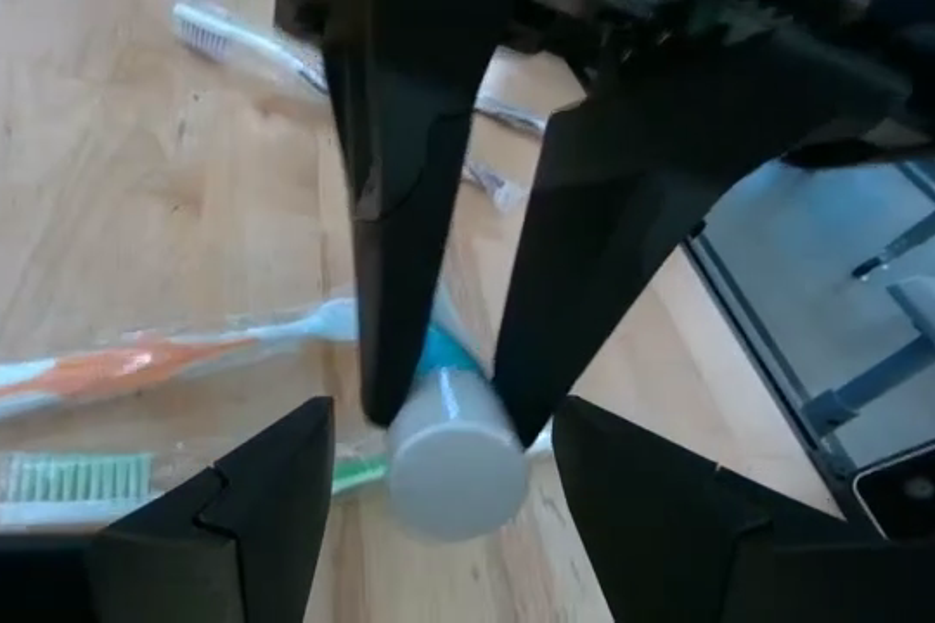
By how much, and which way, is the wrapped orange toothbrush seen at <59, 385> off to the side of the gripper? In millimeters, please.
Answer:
left 97 millimeters
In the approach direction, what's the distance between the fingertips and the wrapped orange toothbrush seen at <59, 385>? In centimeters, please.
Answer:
about 3.4 centimeters
